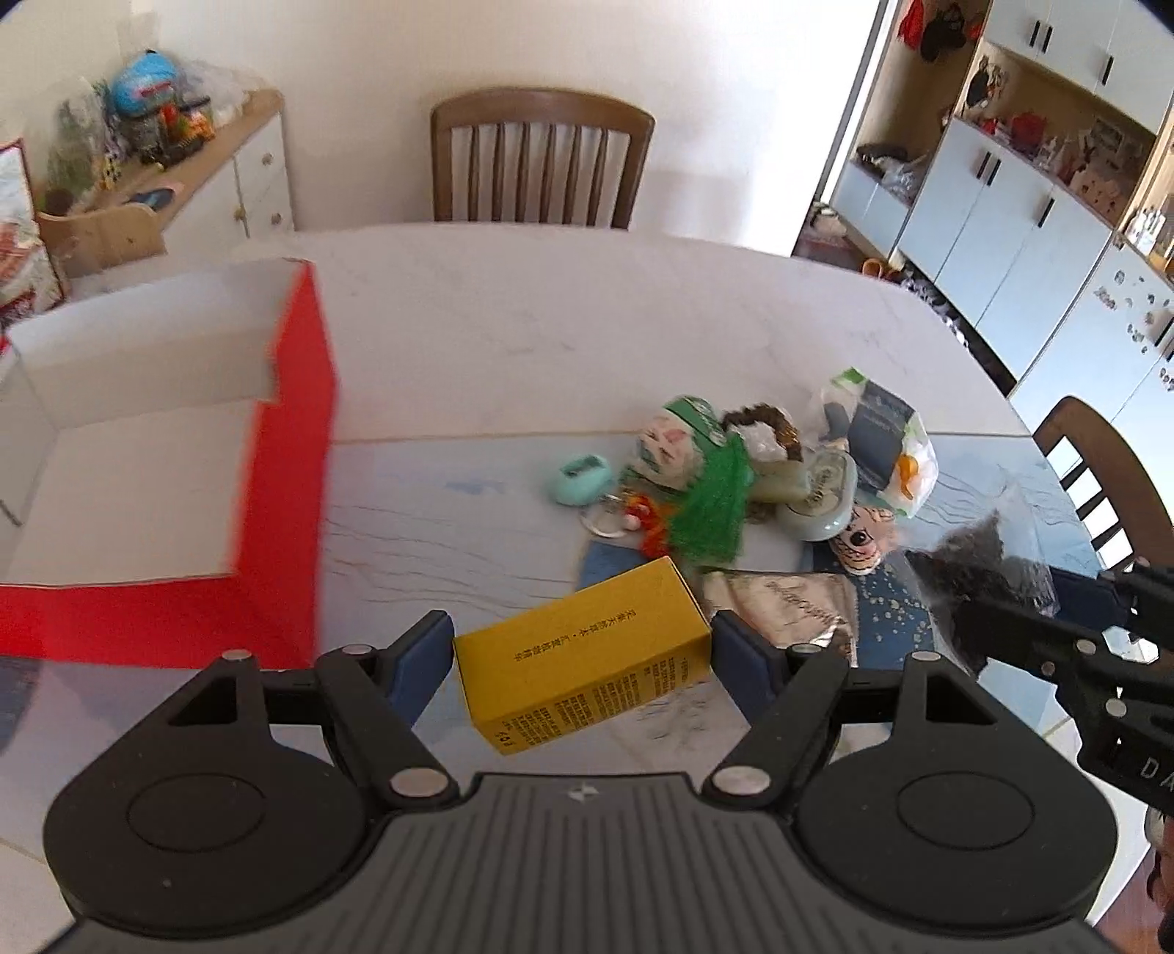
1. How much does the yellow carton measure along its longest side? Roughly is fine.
63 millimetres.
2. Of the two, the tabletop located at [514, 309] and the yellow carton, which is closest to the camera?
The yellow carton.
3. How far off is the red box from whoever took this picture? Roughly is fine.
251 millimetres.
